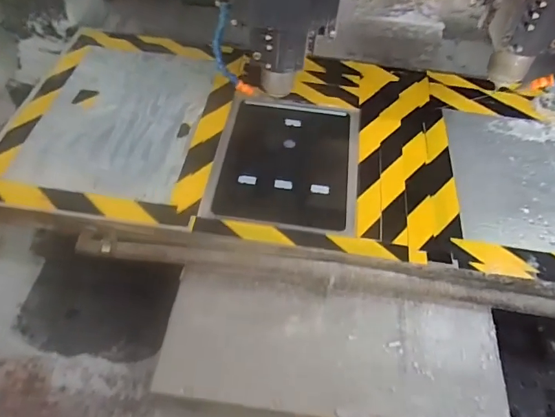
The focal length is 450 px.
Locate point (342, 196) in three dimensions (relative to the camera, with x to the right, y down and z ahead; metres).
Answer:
(0.105, -0.019, 0.729)

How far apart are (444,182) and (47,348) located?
0.724 metres

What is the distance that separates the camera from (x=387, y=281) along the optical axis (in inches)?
25.70

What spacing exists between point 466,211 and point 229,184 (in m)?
0.383

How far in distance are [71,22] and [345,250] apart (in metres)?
0.787

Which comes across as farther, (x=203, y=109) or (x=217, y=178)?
(x=203, y=109)

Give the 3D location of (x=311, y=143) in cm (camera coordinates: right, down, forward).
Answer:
(6.0, -11.5, 80.0)

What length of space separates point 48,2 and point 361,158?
721mm

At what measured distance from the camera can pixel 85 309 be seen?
2.590ft

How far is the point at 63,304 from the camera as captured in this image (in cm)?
79.7

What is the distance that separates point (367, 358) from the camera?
62.2cm

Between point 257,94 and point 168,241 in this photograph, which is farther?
point 257,94

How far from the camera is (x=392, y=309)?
0.669m

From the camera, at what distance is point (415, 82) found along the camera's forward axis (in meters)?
0.924

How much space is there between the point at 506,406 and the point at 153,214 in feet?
1.835

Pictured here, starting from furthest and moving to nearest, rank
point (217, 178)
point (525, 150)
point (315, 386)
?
point (525, 150), point (217, 178), point (315, 386)

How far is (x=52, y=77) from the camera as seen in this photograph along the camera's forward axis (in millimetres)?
860

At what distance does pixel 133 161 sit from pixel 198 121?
0.472 ft

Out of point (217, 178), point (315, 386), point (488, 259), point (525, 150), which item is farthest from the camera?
point (525, 150)

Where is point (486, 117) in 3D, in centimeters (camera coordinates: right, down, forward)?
(40.2, -17.5, 86.9)

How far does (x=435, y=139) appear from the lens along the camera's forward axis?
82.3 cm

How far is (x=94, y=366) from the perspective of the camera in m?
0.729

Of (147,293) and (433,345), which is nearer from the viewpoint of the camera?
(433,345)
